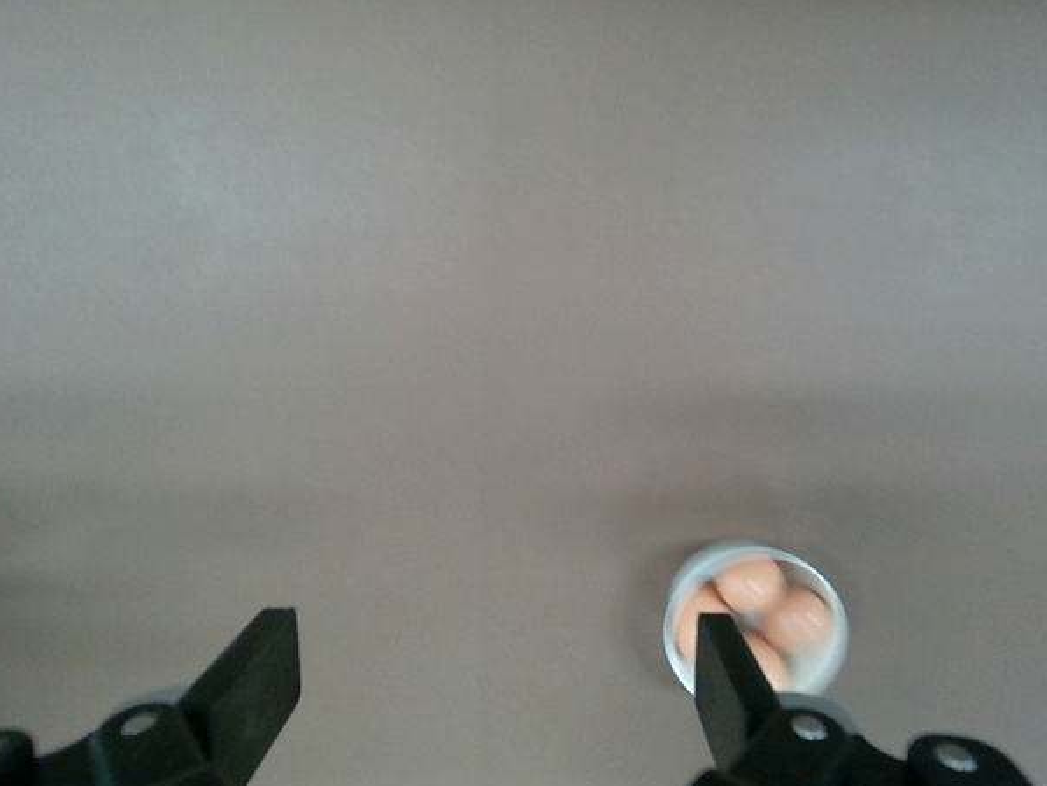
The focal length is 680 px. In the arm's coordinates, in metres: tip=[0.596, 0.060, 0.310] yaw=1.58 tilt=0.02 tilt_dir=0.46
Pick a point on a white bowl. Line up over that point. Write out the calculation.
White bowl: pixel (814, 667)
Going straight down, the gripper lands at: (525, 407)
Gap right in the image ~ 0.195 m
Gap up in the image ~ -0.175 m
Image right, in the arm's axes = (cos(yaw), sin(yaw)) = (cos(1.58), sin(1.58)) = (-0.009, 1.000)
Image up, in the arm's axes = (-sin(yaw), cos(yaw)) = (-1.000, -0.009)
Move = gap right * image right + gap up * image up = 0.195 * (-0.009, 1.000) + (-0.175) * (-1.000, -0.009) = (0.173, 0.197) m
New position = tip + move = (0.596, 0.060) + (0.173, 0.197) = (0.769, 0.257) m
Length of the move = sqrt(0.173**2 + 0.197**2) = 0.262 m
Lined up already (within 0.02 m)? 0.262 >= 0.02, so no
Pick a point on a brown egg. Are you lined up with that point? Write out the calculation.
Brown egg: pixel (798, 623)
Going straight down, the gripper lands at: (525, 407)
Gap right in the image ~ 0.180 m
Gap up in the image ~ -0.139 m
Image right, in the arm's axes = (cos(yaw), sin(yaw)) = (cos(1.58), sin(1.58)) = (-0.009, 1.000)
Image up, in the arm's axes = (-sin(yaw), cos(yaw)) = (-1.000, -0.009)
Move = gap right * image right + gap up * image up = 0.180 * (-0.009, 1.000) + (-0.139) * (-1.000, -0.009) = (0.137, 0.181) m
New position = tip + move = (0.596, 0.060) + (0.137, 0.181) = (0.733, 0.241) m
Length of the move = sqrt(0.137**2 + 0.181**2) = 0.227 m
Lined up (within 0.02 m)? 0.227 >= 0.02, so no
